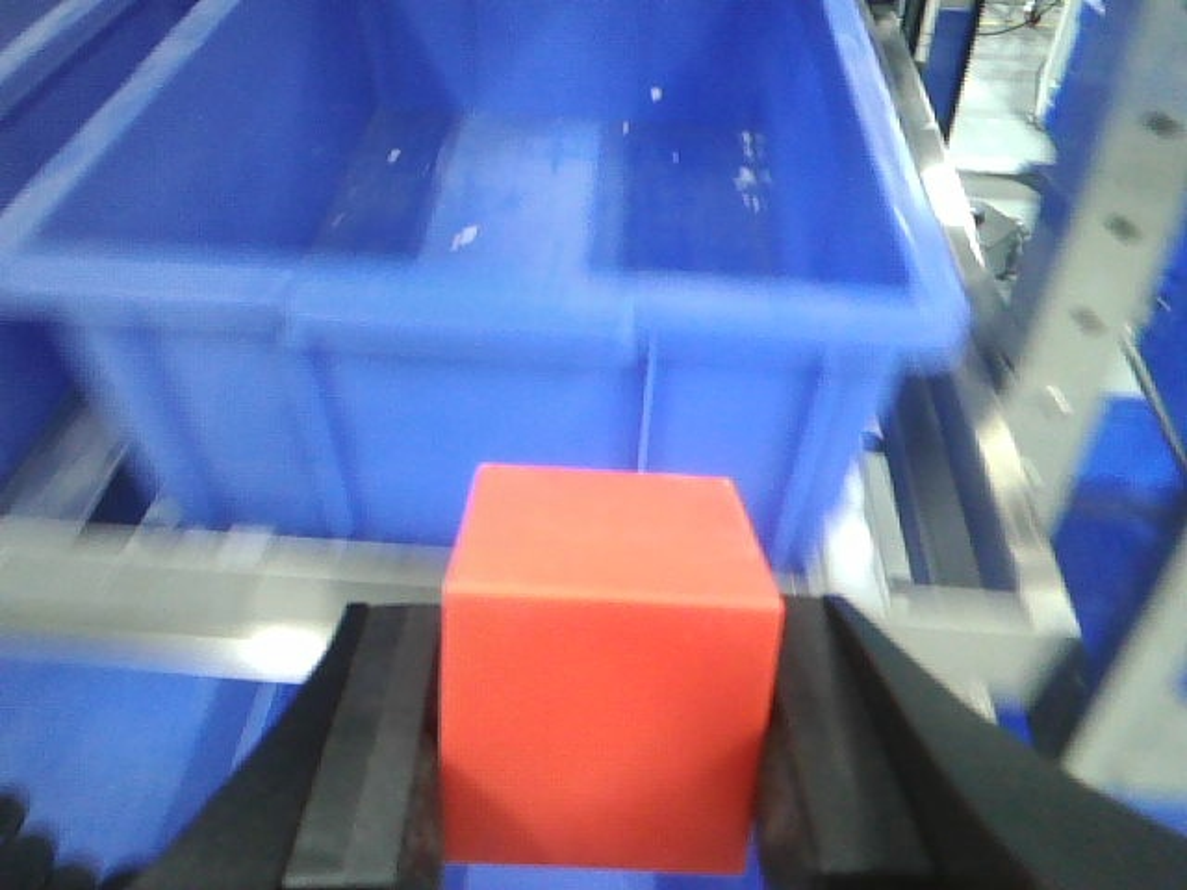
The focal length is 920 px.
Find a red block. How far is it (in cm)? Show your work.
Position in the image: (616, 607)
Edge pixels: (442, 661), (772, 677)
Apparent span = sqrt((772 - 442)**2 + (677 - 661)**2) = 330 px
Real span ~ 3.4 cm
Depth = focal length * real span / apparent span = 920 * 3.4 / 330 = 9.5 cm
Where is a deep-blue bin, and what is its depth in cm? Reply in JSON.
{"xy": [368, 249], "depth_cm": 63.9}
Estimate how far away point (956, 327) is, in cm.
34.7
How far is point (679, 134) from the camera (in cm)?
75.8
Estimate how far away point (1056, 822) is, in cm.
6.8
